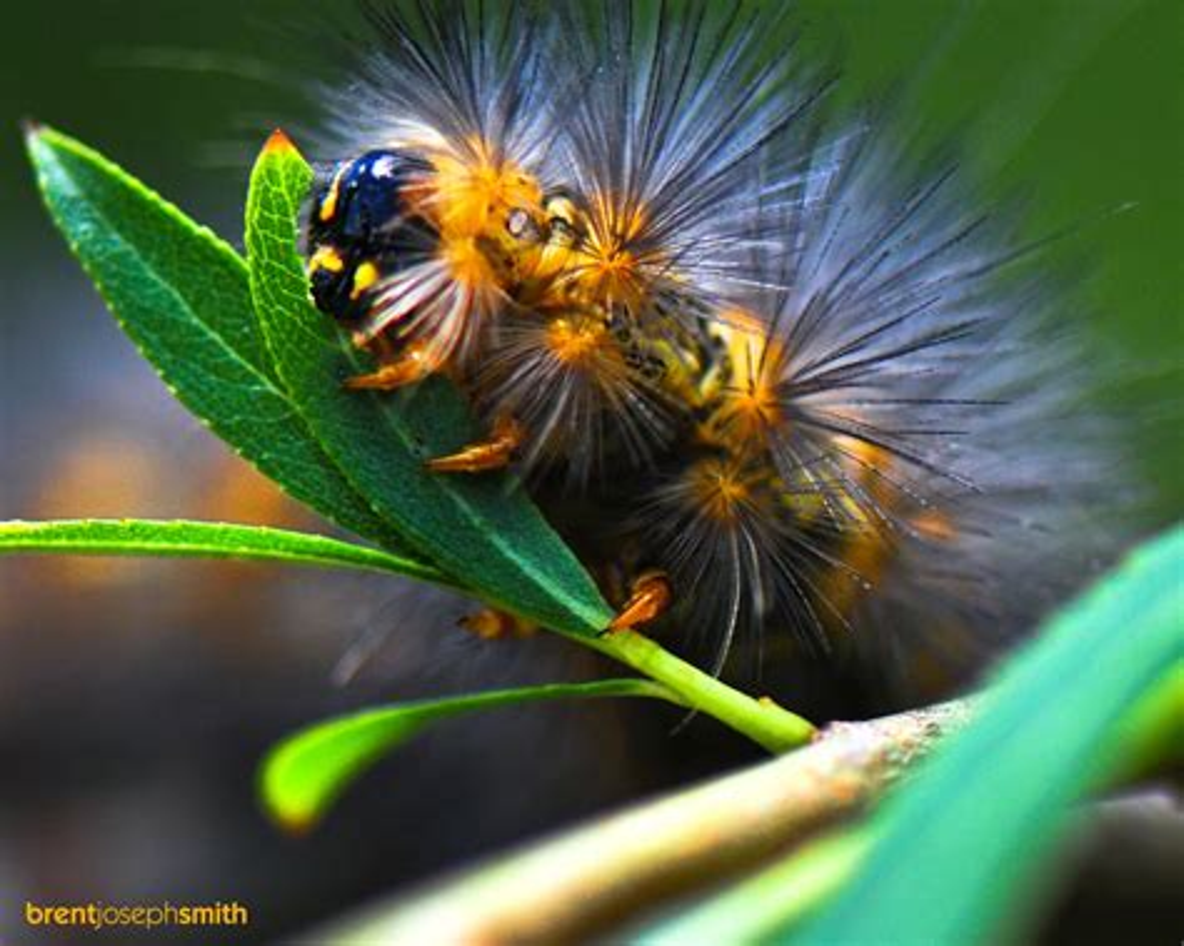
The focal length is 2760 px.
- the green leaf at (403,433) observed depth: 57 millimeters
